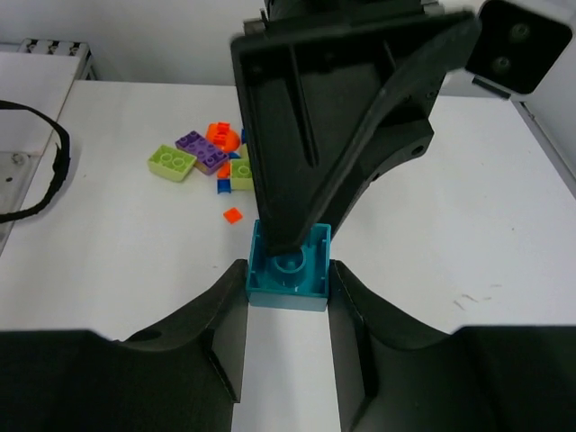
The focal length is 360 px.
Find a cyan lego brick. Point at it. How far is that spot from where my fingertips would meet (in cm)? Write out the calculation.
Where the fingertips would meet: at (287, 272), depth ≈ 14.9 cm
Cyan lego brick: at (291, 281), depth ≈ 13.7 cm
Ahead = object depth - fingertip depth = 13.7 - 14.9 = -1.2 cm
Right of the fingertips ≈ 0.1 cm
Down from the fingertips ≈ 0.2 cm
Total distance = √(ahead² + right² + down²) = √((-1.2)² + 0.1² + 0.2²) = 1.2 cm
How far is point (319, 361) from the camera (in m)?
0.33
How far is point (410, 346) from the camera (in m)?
0.06
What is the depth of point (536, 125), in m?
0.59
